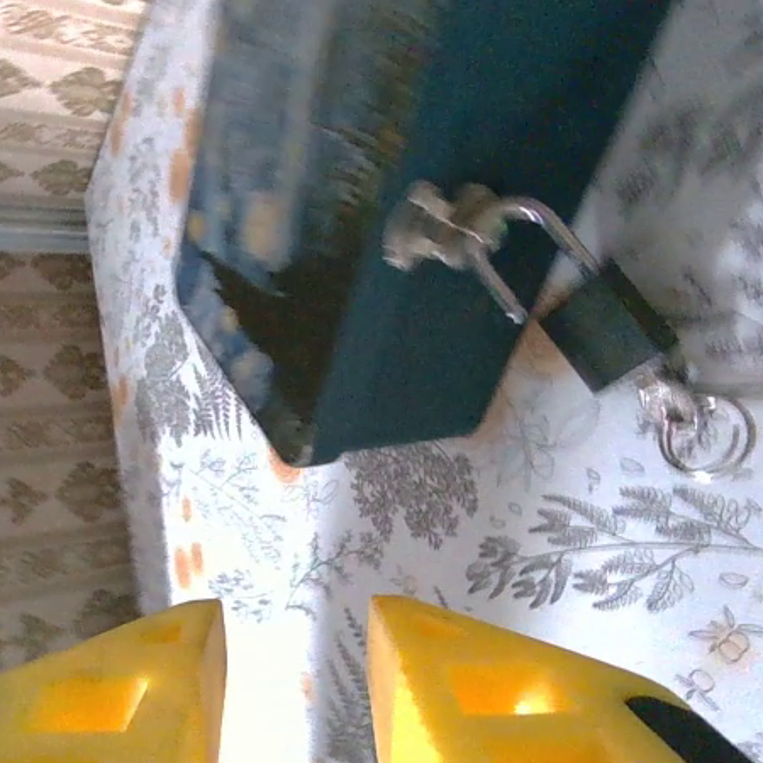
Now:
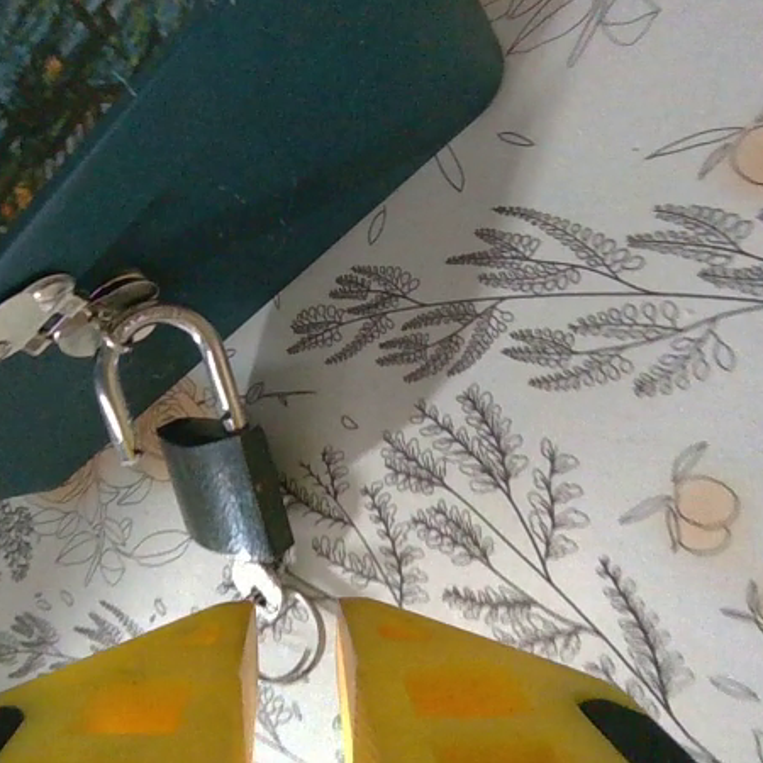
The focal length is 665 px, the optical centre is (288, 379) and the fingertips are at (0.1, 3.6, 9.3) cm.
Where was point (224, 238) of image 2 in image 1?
[526, 148]
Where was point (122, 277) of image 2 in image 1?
[465, 185]
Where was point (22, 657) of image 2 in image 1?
[495, 576]
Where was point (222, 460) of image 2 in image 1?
[601, 302]
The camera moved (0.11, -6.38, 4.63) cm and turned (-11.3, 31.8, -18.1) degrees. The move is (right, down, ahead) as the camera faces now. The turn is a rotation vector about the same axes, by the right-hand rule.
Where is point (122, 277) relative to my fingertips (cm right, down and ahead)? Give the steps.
Match in image 1: (465, 185)
Lens distortion: small
With the camera's turn undone = (465, 185) rotated by (11.3, -31.8, 18.1) degrees = (169, 46)
Disparity in y = 46 − 277 = -231 px
Pixels from centre = 46 − 379 = -333 px
Depth = (focal length × move down − pixels from centre × move ahead) / disparity = (665 × (-6.38) − (-333) × 4.63) / (-231) = (-4242.7 − (-1541.79)) / (-231) = -2700.91 / (-231) = 11.7 cm
Right of the camera = (x − centre x) × depth / focal length = (122 − 288) × 11.7 / 665 = -2.9 cm
Down from the camera = (y − centre y) × depth / focal length = (277 − 379) × 11.7 / 665 = -1.8 cm
From the fingertips = (right, down, depth) − fingertips = (-2.9, -1.8, 11.7) − (0.1, 3.6, 9.3) = (-3.0, -5.4, 2.4) cm
Is that point where the fingertips would close? no
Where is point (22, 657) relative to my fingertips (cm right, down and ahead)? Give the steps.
Match in image 1: (495, 576)
Lens distortion: small
With the camera's turn undone = (495, 576) rotated by (11.3, -31.8, 18.1) degrees = (71, 433)
Disparity in y = 433 − 657 = -224 px
Pixels from centre = 433 − 379 = 54 px
Depth = (focal length × move down − pixels from centre × move ahead) / disparity = (665 × (-6.38) − 54 × 4.63) / (-224) = (-4242.7 − 250.02) / (-224) = -4492.72 / (-224) = 20.1 cm
Right of the camera ≈ -8.1 cm
Down from the camera ≈ 8.5 cm
From the fingertips = (right, down, depth) − fingertips = (-8.1, 8.5, 20.1) − (0.1, 3.6, 9.3) = (-8.2, 4.9, 10.8) cm
Is that point where the fingertips would close? no
